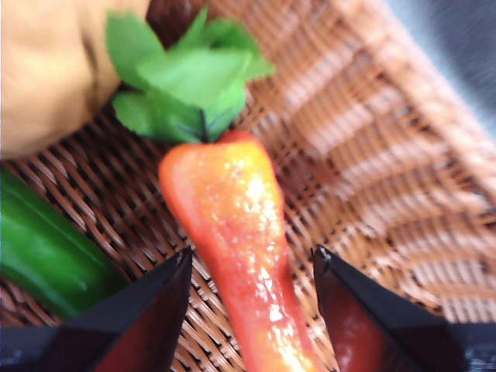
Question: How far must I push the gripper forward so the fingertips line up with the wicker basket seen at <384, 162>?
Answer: 1.8 centimetres

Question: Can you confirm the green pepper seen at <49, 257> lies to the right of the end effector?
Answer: No

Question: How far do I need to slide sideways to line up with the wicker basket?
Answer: 5.1 centimetres right

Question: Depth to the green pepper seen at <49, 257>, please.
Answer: 12.0 centimetres

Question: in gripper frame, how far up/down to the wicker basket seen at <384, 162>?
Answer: 3.2 centimetres up

